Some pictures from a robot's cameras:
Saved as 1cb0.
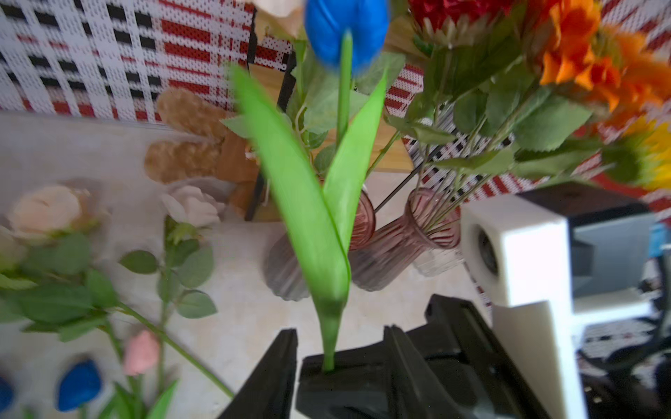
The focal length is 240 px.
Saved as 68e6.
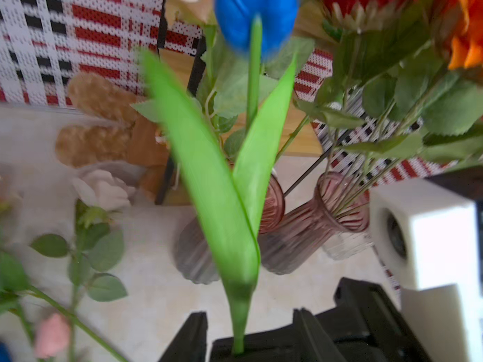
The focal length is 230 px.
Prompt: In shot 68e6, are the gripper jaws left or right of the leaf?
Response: right

